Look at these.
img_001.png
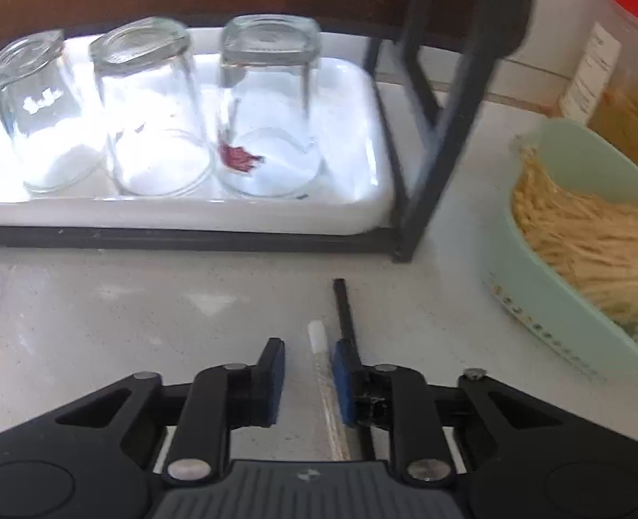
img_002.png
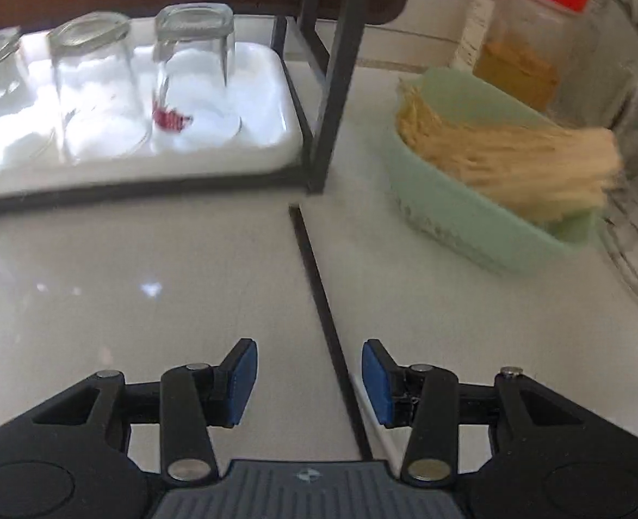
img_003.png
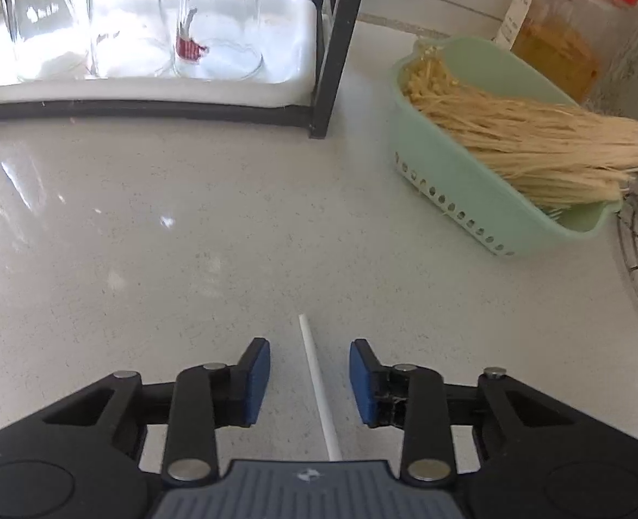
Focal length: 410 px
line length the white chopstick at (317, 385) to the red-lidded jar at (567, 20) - 0.296 meters.
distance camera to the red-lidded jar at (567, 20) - 0.221 meters.
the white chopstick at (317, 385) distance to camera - 0.172 meters.
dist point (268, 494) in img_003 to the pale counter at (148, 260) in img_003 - 0.154 meters.
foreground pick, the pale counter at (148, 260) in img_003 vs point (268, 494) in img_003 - Point (268, 494) in img_003.
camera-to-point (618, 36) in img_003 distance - 0.217 meters.
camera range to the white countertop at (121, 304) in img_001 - 0.181 meters.
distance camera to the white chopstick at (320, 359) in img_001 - 0.178 meters.
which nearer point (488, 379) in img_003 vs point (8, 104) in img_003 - Point (488, 379) in img_003.
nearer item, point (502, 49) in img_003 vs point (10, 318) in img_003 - Point (10, 318) in img_003.
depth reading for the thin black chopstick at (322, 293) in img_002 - 0.210 meters.
